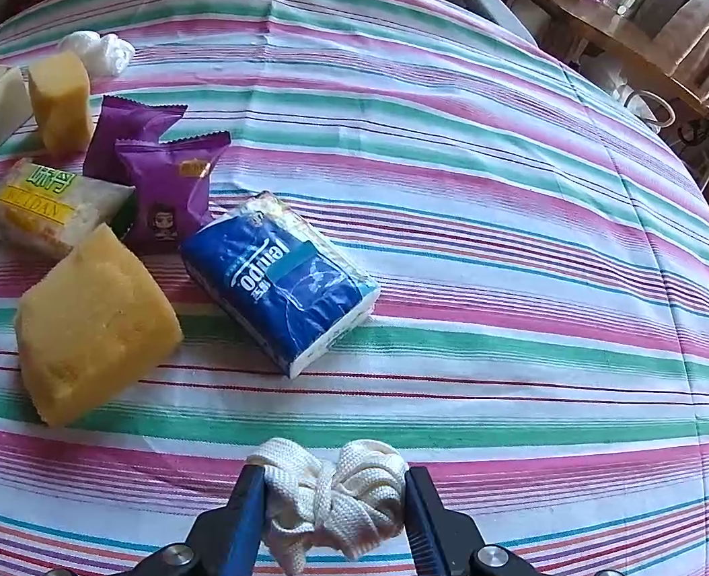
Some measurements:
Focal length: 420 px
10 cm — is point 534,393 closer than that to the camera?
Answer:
no
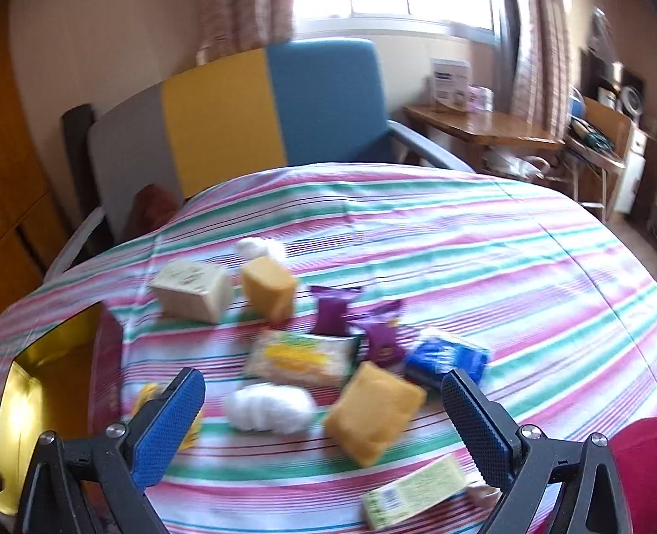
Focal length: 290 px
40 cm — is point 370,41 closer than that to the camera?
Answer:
no
